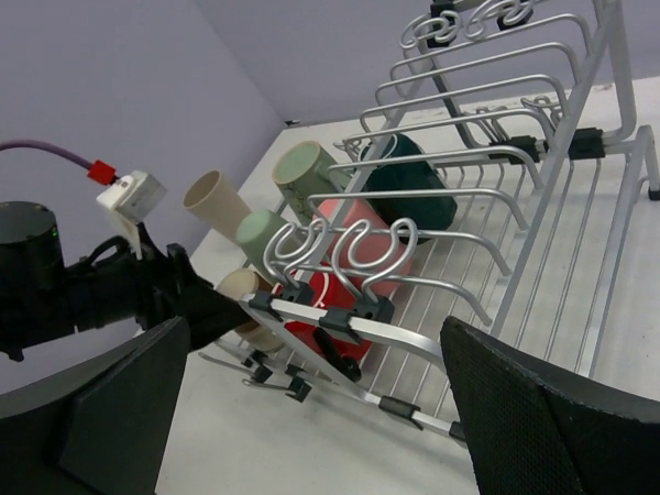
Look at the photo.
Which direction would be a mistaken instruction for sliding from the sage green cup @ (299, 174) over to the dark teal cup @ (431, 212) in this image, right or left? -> left
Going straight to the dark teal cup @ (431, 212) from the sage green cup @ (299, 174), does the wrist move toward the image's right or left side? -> right
